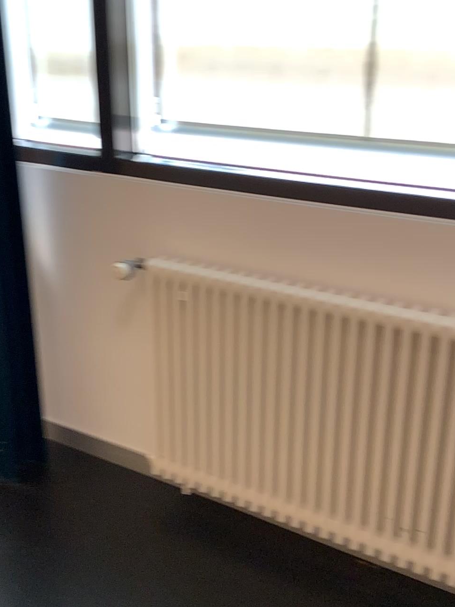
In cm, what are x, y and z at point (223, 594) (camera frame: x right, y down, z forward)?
(-1, 82, 213)

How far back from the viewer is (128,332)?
91.2 inches

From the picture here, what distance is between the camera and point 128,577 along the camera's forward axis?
2179 millimetres

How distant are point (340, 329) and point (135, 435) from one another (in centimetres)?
84

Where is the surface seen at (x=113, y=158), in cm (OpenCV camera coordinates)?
(-35, -44, 230)

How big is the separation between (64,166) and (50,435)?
105 cm

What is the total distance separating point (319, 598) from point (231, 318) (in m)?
0.82

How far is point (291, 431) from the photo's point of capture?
2.13 metres

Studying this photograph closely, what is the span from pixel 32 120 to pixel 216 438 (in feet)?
3.77

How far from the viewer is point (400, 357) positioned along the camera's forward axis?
1909mm

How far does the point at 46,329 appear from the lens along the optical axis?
8.68ft

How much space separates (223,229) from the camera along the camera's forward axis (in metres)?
2.13

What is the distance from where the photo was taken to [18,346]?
269 cm

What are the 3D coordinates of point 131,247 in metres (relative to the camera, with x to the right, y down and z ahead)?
(-0.29, -0.17, 2.30)

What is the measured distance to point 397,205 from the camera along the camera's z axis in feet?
6.24

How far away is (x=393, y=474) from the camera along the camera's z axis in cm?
204
